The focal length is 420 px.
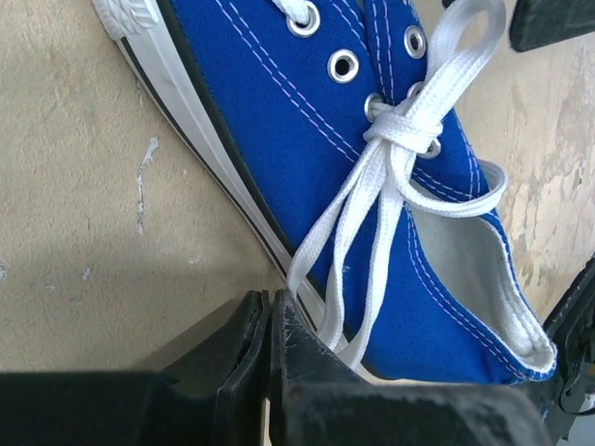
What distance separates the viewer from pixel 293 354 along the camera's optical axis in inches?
3.38

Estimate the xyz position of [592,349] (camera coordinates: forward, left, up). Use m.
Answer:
(0.390, -0.279, -0.120)

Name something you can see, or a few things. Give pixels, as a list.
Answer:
- laces (361, 201)

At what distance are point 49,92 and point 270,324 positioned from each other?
3.34 inches

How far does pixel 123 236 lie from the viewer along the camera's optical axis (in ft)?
0.409

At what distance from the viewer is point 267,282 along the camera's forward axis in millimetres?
161

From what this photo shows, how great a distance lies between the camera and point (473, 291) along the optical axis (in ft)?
0.538

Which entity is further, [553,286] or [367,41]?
[553,286]

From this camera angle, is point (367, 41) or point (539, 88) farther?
point (539, 88)

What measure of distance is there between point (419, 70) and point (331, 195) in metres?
0.046

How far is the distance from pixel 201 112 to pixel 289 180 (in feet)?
0.105

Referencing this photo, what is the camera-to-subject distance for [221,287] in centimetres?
14.8

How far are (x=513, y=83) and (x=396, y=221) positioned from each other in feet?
0.703

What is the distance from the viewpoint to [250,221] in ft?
0.461

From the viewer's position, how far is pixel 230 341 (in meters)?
0.094

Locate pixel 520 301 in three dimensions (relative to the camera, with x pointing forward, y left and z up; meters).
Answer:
(0.154, -0.083, -0.029)

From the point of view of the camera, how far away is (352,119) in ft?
0.420

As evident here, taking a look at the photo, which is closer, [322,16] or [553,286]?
[322,16]
